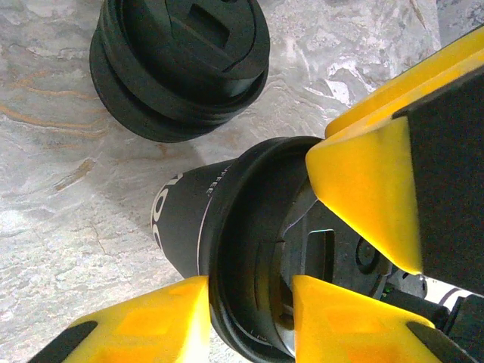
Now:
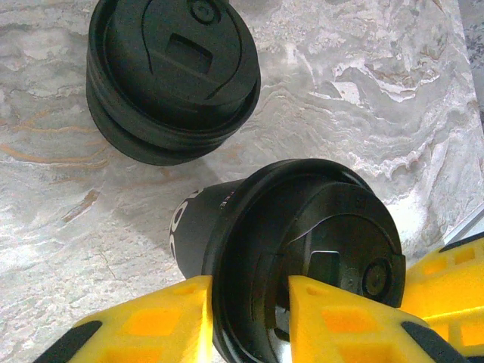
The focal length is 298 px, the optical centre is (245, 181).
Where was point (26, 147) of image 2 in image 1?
[21, 106]
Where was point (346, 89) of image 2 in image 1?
[338, 89]
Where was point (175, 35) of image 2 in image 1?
[195, 6]
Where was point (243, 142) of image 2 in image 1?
[240, 128]
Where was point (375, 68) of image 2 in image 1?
[364, 72]
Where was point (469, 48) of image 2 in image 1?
hidden
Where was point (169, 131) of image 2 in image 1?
[182, 101]
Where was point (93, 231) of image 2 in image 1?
[85, 202]
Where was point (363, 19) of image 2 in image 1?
[357, 24]
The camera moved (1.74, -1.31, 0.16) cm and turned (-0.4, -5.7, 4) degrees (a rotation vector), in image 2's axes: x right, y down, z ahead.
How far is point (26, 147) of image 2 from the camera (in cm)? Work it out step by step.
Match in image 1: (21, 106)
Lens distortion: small
Corrected for the turn = (21, 106) rotated by (0.4, 5.7, -4) degrees = (60, 123)
Disparity in x = 60 − 26 = 34 px
Pixels from centre = 60 − 245 = -185 px
Depth = (focal length × move right − pixels from centre × move ahead) / disparity = (298 × 1.74 − (-185) × 0.16) / 34 = (518.52 − (-29.6)) / 34 = 548.12 / 34 = 16.1 cm
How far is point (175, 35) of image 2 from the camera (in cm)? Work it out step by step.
Match in image 1: (195, 6)
Lens distortion: small
Corrected for the turn = (195, 6) rotated by (0.4, 5.7, -4) degrees = (213, 8)
Disparity in x = 213 − 175 = 38 px
Pixels from centre = 213 − 245 = -32 px
Depth = (focal length × move right − pixels from centre × move ahead) / disparity = (298 × 1.74 − (-32) × 0.16) / 38 = (518.52 − (-5.12)) / 38 = 523.64 / 38 = 13.8 cm
